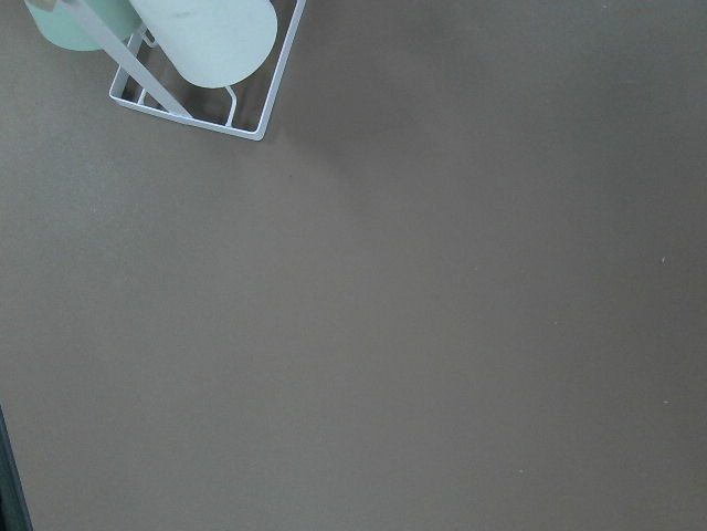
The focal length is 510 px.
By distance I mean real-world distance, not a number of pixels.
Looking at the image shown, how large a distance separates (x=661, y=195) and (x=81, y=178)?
1.504 feet

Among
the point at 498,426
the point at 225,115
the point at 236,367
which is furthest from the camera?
the point at 225,115

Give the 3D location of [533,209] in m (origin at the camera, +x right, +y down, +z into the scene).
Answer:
(0.135, -0.044, 0.388)

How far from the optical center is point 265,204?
40.9cm

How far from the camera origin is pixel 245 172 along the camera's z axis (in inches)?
16.33

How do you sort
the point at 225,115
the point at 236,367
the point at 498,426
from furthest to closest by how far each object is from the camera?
the point at 225,115
the point at 236,367
the point at 498,426

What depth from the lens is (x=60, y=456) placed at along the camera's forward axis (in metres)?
0.40

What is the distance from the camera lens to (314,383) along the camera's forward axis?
1.271ft

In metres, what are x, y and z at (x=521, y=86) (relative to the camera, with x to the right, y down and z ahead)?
(0.131, -0.142, 0.401)

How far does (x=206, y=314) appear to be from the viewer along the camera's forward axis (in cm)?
40.3

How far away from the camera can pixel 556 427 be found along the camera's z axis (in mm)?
367

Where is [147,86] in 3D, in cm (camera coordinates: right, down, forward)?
(-14.8, -13.0, 36.7)

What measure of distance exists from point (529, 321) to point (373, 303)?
115 mm

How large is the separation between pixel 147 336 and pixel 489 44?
35.6cm

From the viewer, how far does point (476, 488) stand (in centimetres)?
36.7

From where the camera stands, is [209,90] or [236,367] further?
[209,90]

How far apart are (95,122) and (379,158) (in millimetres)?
243

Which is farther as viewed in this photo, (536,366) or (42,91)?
(42,91)

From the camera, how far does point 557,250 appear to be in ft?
1.25

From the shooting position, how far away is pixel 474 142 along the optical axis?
0.40 metres

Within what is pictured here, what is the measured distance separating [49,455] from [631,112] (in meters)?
0.52

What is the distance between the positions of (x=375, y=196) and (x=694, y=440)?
0.940ft

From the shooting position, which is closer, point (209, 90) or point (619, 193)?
point (619, 193)
